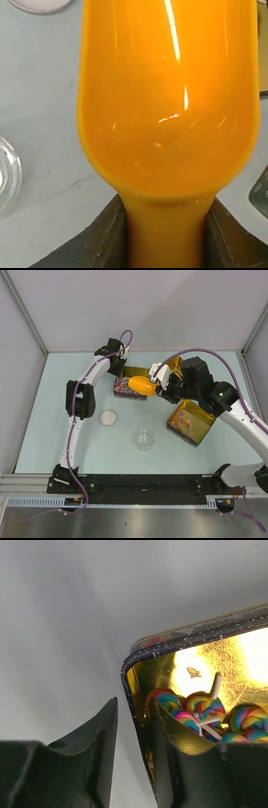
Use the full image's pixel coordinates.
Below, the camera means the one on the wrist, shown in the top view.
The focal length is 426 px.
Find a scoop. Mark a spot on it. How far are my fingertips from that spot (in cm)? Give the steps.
Where the fingertips would meet: pixel (166, 201), depth ≈ 14.9 cm
Scoop: pixel (167, 53), depth ≈ 13.3 cm
Forward = object depth - fingertip depth = 13.3 - 14.9 = -1.6 cm
Right of the fingertips ≈ 0.1 cm
Down from the fingertips ≈ -4.8 cm
Distance = √(forward² + right² + down²) = √((-1.6)² + 0.1² + (-4.8)²) = 5.1 cm
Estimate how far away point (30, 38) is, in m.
0.43
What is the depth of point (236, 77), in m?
0.13
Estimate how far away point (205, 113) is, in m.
0.13
